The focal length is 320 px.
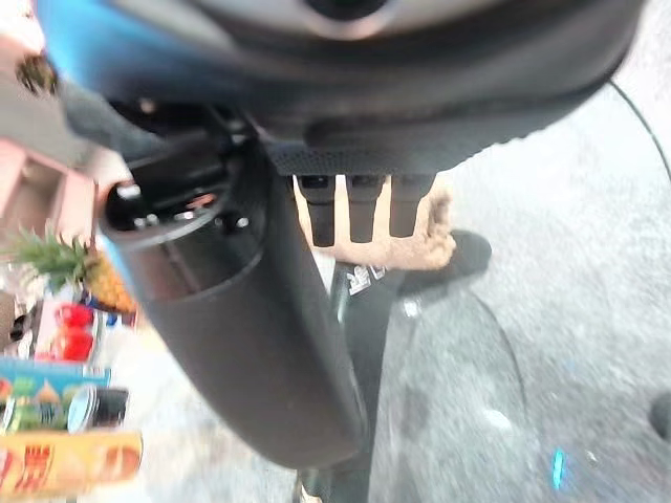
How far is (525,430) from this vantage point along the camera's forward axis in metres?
0.476

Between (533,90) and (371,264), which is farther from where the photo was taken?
(371,264)

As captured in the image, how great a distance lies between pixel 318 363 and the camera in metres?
0.082

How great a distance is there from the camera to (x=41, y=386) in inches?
20.74

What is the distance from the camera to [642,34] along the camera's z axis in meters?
0.580

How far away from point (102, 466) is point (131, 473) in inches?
1.79

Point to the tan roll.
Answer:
[425, 239]

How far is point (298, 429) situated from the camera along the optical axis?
0.285 feet

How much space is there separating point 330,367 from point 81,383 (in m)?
0.694

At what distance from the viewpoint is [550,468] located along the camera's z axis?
0.446 m

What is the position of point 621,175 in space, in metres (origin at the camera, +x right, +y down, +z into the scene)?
(0.475, -0.142, 0.520)

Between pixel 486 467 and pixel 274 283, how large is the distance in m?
0.592

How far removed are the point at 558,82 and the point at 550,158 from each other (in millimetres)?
676

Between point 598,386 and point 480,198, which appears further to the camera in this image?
point 480,198

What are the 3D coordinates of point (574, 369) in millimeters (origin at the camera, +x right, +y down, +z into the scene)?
(353, 158, 464)

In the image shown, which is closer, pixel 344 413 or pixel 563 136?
pixel 344 413

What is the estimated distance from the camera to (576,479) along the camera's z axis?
0.425 metres

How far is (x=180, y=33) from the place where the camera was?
0.136 ft
